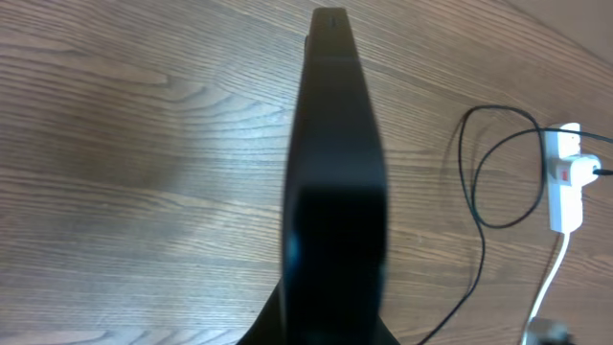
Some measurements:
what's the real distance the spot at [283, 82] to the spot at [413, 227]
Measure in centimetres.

28.7 centimetres.

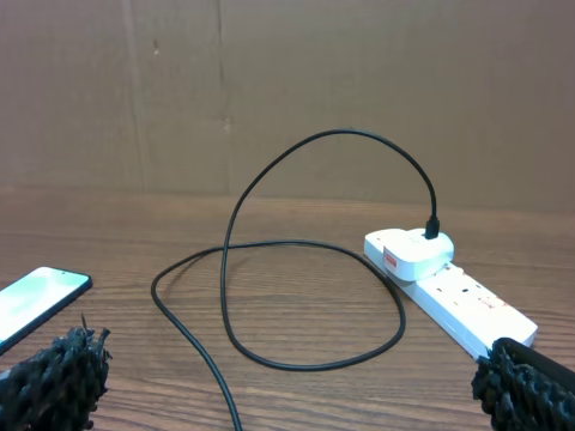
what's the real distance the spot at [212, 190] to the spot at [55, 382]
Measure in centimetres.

58.8 centimetres.

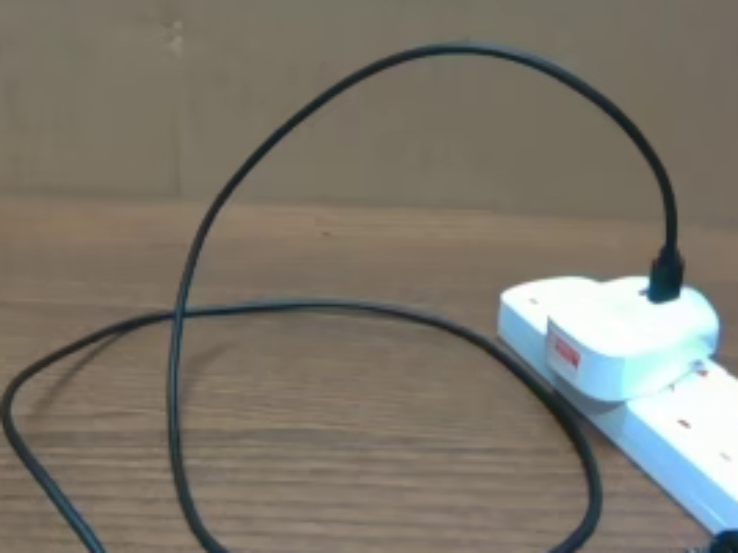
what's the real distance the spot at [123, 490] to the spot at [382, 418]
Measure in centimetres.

12.1 centimetres.

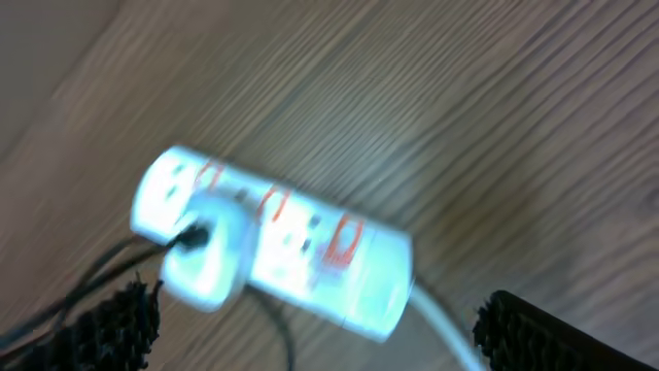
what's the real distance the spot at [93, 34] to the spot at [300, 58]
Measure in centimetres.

19.5 centimetres.

